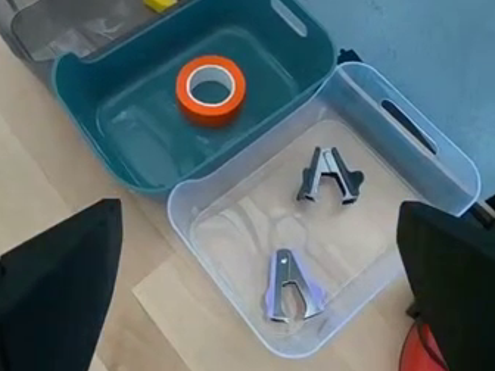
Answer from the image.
Q: In the frame, is the purple staple remover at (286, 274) left or right of the gripper jaws?
A: right
Q: From the gripper's fingertips, is the teal bin at (246, 24) at most 8 inches away in a straight line?
A: no
Q: Is the gap between the gripper fingertips and the orange tape roll larger than 21 inches, measured in a straight line?
A: no
Q: In the image, to move the purple staple remover to the orange tape roll, is the direction down or up?
A: up
